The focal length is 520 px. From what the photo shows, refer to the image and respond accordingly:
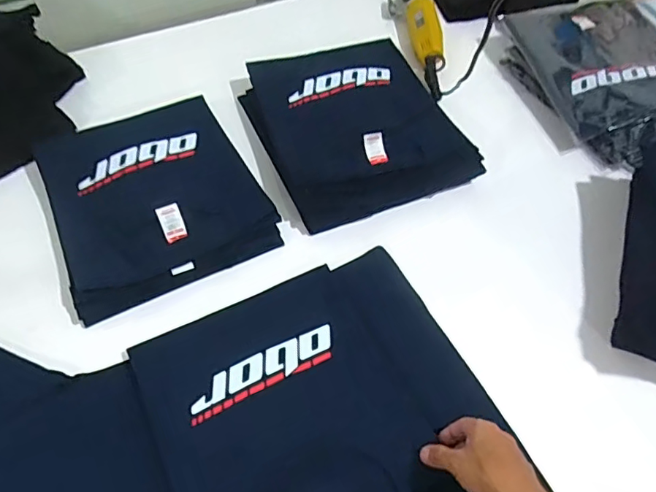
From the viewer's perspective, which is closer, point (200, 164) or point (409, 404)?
point (409, 404)

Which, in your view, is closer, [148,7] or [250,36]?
[250,36]

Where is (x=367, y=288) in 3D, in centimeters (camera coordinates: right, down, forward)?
(5.6, 6.0, 73.8)

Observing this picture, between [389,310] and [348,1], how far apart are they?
772 millimetres

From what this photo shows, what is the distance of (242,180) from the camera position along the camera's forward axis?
0.81 metres

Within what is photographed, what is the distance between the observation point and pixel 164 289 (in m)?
0.72

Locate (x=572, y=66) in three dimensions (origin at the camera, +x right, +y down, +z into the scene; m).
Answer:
(0.440, -0.324, 0.940)

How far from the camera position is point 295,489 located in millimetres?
604

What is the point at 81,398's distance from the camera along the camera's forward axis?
638 millimetres

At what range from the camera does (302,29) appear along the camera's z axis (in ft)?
3.63

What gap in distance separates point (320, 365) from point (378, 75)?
1.735 feet

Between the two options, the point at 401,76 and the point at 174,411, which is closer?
the point at 174,411

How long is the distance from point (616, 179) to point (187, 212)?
71.5 cm

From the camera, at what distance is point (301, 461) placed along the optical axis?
61.8 cm

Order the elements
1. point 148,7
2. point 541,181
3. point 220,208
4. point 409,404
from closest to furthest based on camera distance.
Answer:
1. point 409,404
2. point 220,208
3. point 541,181
4. point 148,7

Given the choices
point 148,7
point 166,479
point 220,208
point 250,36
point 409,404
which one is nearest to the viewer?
point 166,479

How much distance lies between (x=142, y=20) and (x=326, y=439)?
108.7cm

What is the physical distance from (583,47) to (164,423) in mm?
946

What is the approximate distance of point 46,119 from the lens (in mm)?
904

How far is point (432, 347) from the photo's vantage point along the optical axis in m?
0.69

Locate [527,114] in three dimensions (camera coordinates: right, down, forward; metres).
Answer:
(0.381, -0.253, 1.000)

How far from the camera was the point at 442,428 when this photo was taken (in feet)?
2.04

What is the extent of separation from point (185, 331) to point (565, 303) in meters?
0.54
